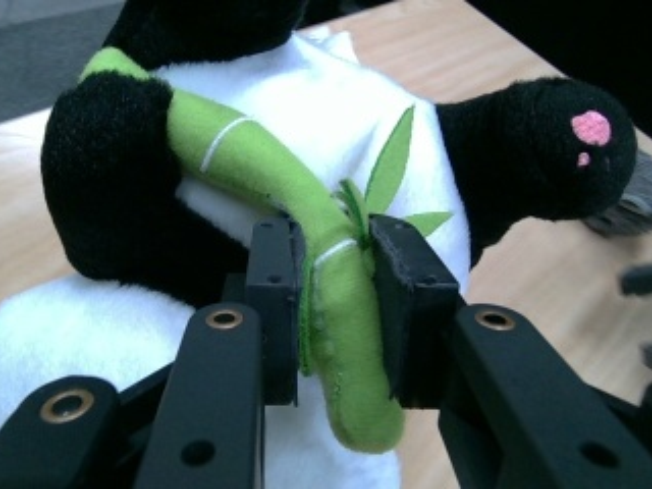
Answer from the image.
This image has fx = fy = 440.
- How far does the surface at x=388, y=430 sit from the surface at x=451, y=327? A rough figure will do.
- ~3 centimetres.
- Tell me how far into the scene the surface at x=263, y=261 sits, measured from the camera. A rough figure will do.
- ~8 centimetres.
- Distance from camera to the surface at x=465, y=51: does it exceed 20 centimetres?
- Yes.
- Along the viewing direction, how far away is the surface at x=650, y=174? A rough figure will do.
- ~35 centimetres.
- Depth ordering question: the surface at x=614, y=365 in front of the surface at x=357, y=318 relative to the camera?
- No.
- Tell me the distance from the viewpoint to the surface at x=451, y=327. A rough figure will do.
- ~8 centimetres.
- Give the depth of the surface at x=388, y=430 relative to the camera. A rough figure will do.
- ~9 centimetres.
